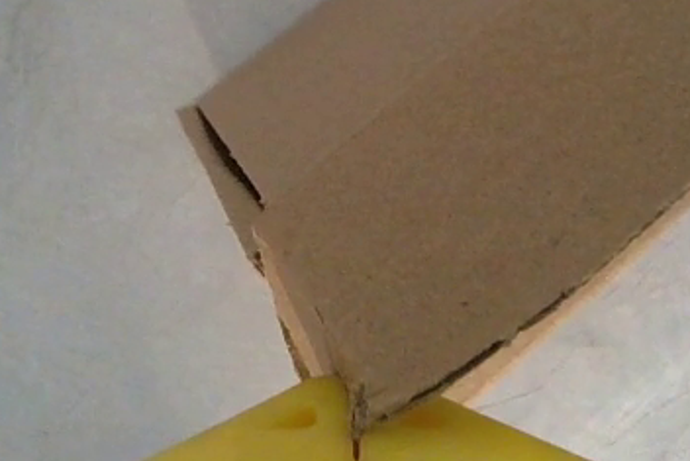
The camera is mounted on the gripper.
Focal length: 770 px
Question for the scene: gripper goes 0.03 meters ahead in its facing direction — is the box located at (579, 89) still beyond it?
Nope.
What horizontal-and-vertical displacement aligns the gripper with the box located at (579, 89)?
Move 0.025 meters right and 0.038 meters up to align with the box located at (579, 89).
